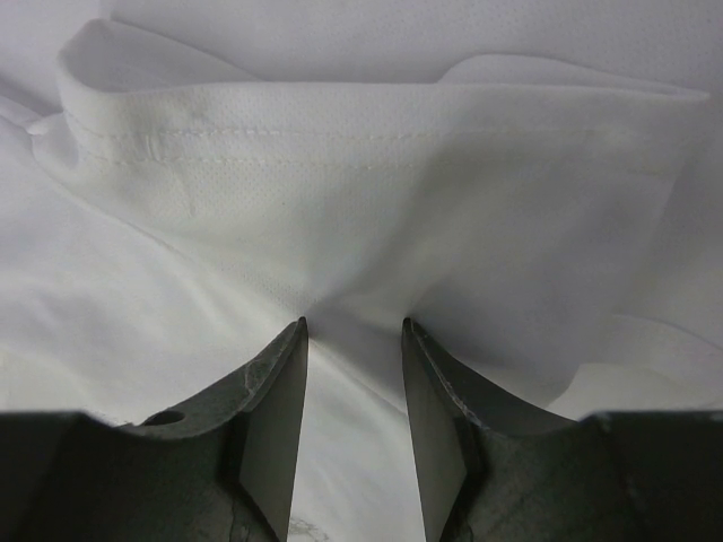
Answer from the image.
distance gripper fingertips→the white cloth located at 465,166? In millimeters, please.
66 mm
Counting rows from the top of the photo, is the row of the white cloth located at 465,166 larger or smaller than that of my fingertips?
smaller
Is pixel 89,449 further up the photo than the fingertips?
no
